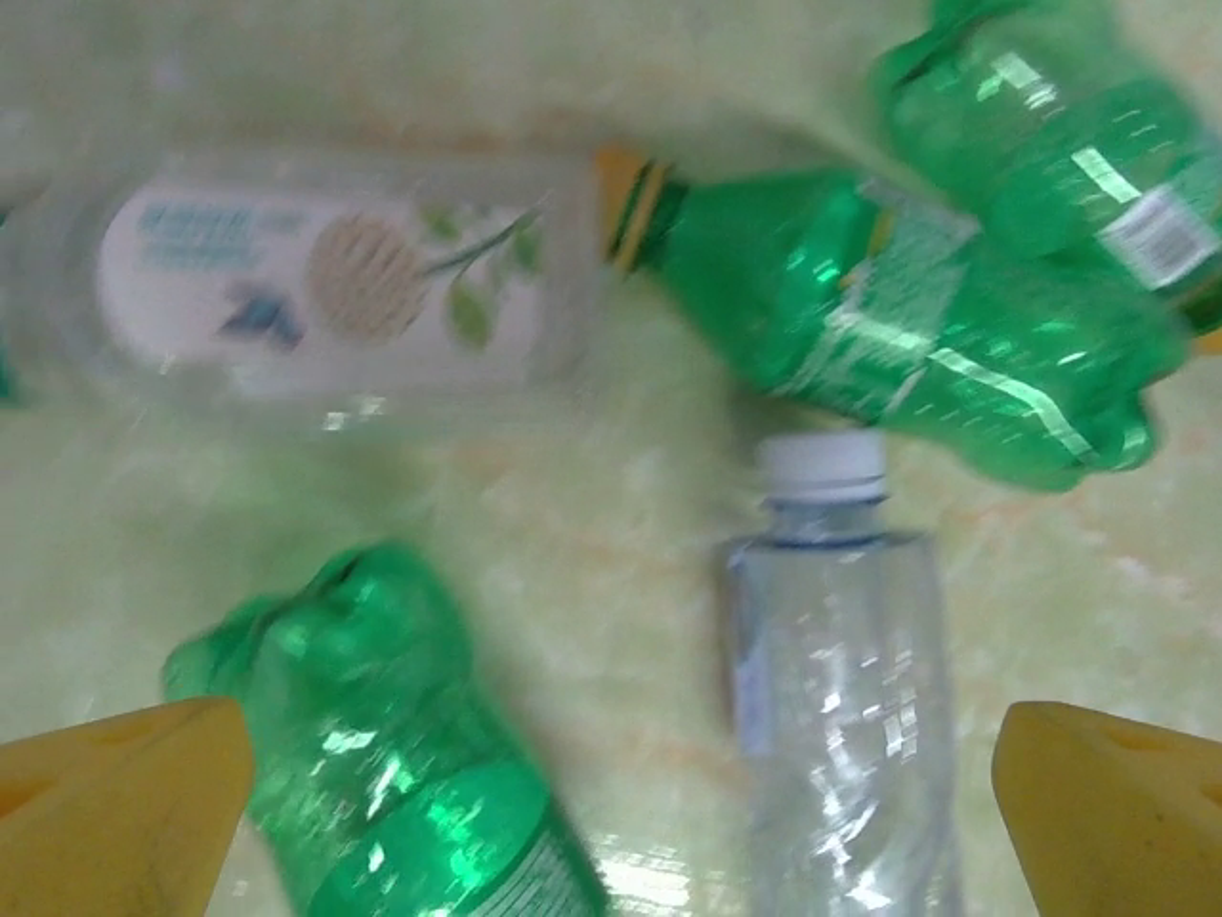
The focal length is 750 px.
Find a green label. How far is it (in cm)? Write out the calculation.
Location: (863, 363)
Edge pixels: (837, 409), (924, 205)
Size in pixels = sqrt((924 - 837)^2 + (409 - 205)^2) = 222 px
Real size ≈ 5.4 cm
Depth = focal length * real size / size in pixels = 750 * 5.4 / 222 = 18.2 cm
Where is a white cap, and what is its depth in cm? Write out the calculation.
Location: (812, 467)
Edge pixels: (762, 466), (884, 466)
Size in pixels = 884 - 762 = 122 px
Real size ≈ 3.1 cm
Depth = focal length * real size / size in pixels = 750 * 3.1 / 122 = 19.1 cm
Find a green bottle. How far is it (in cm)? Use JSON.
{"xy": [401, 803], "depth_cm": 14.9}
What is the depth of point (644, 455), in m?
0.219
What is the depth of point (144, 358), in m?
0.131
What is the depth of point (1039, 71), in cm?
18.7
